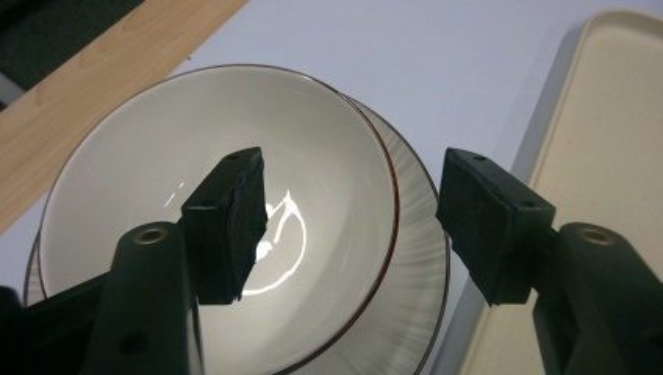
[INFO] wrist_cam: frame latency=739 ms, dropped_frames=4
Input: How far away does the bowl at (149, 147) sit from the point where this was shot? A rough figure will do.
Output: It's about 15 centimeters away.
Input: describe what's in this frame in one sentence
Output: Two dark gripper fingers are over a shiny cream bowl with a brown rim, stacked on a ridged plate on a white surface, with a beige tray to the right.
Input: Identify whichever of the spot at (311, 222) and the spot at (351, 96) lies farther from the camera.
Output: The spot at (351, 96) is the farther one.
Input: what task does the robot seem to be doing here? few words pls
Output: Probably picking up or placing a bowl
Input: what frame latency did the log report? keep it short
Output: 739 ms
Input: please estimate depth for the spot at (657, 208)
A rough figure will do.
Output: It's 19 centimeters away.
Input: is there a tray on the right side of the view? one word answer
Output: Yes
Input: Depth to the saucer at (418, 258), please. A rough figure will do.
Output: Somewhere near 16 centimeters.
